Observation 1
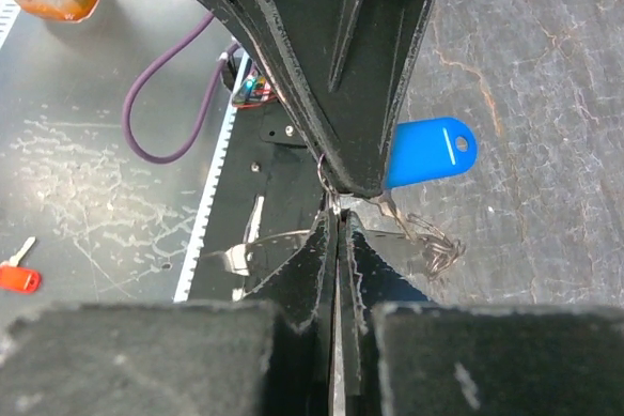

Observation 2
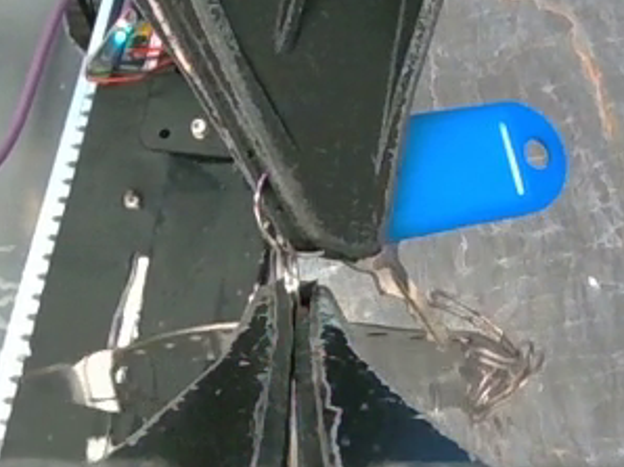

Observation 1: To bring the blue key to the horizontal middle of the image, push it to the left.
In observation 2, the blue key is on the right.
